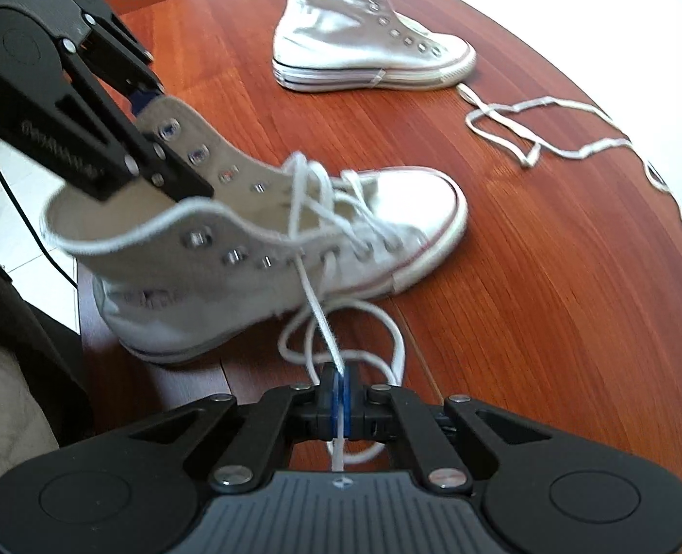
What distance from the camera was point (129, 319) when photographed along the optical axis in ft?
0.534

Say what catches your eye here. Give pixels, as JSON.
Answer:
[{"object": "shoelace", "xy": [316, 309]}]

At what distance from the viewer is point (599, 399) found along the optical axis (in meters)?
0.220

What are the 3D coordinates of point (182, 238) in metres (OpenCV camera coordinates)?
(-0.054, -0.013, 0.115)

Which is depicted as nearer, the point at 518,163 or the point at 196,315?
the point at 196,315

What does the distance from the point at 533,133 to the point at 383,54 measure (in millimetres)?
191

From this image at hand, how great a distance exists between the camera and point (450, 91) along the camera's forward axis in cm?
37.6

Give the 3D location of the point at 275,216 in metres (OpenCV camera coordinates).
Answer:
(-0.038, -0.035, 0.208)

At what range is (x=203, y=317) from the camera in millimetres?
175

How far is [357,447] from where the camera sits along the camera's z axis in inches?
7.92

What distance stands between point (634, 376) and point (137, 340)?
37.1cm

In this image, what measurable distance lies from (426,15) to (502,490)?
2.229 feet

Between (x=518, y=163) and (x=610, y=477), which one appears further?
(x=518, y=163)

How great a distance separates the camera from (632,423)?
0.690 feet

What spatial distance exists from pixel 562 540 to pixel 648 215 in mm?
459

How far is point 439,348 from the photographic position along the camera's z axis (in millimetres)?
235

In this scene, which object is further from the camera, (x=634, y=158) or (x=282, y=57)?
(x=634, y=158)

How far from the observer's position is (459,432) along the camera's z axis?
0.079 metres
